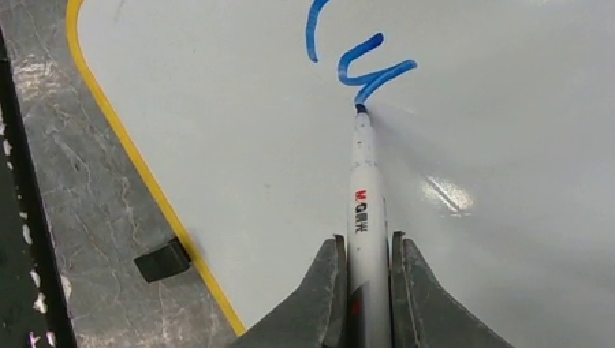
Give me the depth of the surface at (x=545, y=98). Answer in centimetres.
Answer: 15.2 centimetres
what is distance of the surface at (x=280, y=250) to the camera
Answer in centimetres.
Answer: 22.9 centimetres
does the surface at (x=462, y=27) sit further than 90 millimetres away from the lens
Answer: yep
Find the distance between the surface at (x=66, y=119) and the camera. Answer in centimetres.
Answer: 29.1 centimetres
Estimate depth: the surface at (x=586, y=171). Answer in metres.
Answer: 0.151 metres
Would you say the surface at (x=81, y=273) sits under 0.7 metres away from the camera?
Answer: yep
